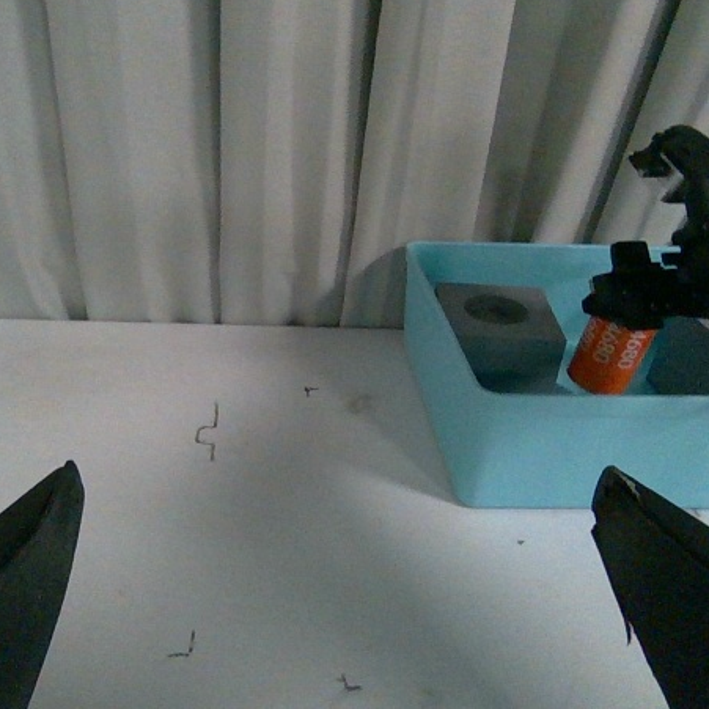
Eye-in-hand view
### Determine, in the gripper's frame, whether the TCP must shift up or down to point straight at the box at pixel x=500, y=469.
It's down.

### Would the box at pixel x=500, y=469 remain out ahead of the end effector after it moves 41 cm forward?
No

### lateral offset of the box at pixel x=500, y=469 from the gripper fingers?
14.3 cm to the right or so.

